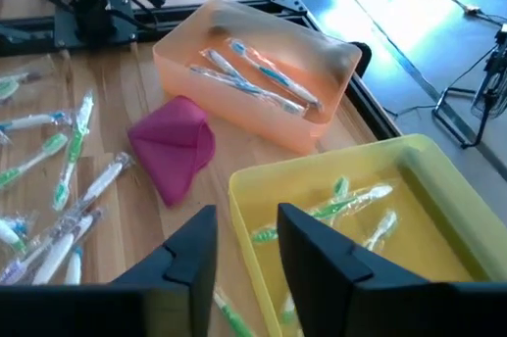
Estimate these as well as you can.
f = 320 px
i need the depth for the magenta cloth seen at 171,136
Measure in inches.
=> 15.7
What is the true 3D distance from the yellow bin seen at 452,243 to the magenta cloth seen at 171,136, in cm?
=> 35.3
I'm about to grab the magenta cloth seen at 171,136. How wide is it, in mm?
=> 96
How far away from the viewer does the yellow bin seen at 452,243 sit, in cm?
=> 36.0
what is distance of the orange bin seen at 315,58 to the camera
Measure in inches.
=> 20.3
